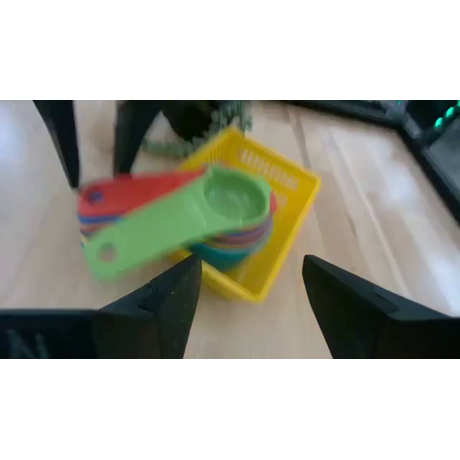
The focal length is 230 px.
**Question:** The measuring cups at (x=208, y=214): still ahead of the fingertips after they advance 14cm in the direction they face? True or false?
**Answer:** false

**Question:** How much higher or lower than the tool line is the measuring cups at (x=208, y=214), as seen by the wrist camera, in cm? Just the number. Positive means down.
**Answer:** -0.8

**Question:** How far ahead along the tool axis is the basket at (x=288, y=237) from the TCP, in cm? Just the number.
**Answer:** 8.8

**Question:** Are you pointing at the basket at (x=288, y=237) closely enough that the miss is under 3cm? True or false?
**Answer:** false

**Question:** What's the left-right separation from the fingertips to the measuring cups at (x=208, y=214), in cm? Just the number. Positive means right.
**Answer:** -2.4

